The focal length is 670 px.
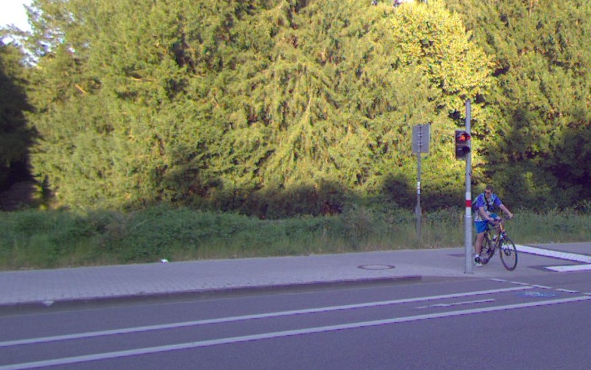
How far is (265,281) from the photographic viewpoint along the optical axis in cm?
1177

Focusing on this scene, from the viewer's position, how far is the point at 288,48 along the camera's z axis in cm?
3561

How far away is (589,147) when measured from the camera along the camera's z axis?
36150mm

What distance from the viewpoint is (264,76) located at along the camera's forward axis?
38.0 m

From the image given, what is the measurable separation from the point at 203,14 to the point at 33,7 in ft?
52.3

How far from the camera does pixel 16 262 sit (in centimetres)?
1508

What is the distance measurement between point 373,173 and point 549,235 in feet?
47.0

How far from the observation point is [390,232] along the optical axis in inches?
729

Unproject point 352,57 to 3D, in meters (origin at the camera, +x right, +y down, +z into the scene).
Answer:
(2.93, -6.24, 34.19)

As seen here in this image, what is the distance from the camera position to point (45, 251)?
50.4 feet

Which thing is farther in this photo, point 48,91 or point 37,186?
point 37,186

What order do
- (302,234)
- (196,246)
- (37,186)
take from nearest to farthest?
1. (196,246)
2. (302,234)
3. (37,186)

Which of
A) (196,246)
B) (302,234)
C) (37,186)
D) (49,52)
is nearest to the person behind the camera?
(196,246)

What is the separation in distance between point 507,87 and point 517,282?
29.5 m

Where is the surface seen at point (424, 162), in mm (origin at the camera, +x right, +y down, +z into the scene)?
(6468, -1053, 33357)

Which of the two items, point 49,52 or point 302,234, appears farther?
point 49,52

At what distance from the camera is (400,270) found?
12539 millimetres

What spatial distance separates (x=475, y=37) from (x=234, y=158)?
1648 cm

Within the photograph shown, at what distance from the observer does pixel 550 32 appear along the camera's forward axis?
1500 inches

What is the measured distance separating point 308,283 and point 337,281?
1.75ft

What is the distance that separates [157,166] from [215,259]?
1866 cm

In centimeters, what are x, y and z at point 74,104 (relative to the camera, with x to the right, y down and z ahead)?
(-1231, -445, 4203)

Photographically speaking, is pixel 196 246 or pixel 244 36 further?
pixel 244 36
